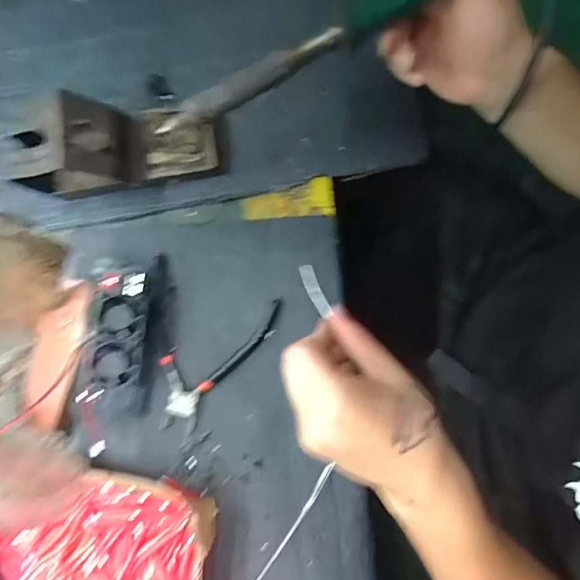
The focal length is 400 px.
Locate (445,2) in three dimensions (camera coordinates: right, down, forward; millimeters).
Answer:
(110, -204, 290)

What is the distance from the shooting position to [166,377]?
36.7 centimetres

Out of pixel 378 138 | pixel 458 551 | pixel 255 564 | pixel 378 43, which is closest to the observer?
pixel 458 551

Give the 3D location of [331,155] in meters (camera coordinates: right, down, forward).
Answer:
(0.043, -0.140, 0.420)

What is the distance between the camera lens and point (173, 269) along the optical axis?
1.304 ft

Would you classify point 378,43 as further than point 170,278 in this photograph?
No

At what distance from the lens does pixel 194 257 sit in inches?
15.74

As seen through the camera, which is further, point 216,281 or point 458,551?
point 216,281

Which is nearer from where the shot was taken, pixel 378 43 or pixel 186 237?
pixel 378 43

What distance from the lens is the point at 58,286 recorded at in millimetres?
358

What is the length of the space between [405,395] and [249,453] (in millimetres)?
185

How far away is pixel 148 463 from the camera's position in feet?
1.177

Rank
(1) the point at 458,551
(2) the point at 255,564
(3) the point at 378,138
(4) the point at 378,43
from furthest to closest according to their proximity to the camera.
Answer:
1. (3) the point at 378,138
2. (2) the point at 255,564
3. (4) the point at 378,43
4. (1) the point at 458,551

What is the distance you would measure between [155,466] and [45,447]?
92 millimetres

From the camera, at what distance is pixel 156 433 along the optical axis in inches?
14.26

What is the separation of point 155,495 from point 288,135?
0.363 m

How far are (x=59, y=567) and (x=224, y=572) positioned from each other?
0.136 meters

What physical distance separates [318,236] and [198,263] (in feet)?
0.401

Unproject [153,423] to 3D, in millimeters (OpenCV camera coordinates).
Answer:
(-125, 121, 362)

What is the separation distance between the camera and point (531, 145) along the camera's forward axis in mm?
380

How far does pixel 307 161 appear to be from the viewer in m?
0.419

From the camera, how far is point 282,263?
393mm

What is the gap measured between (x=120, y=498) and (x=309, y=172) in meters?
0.350
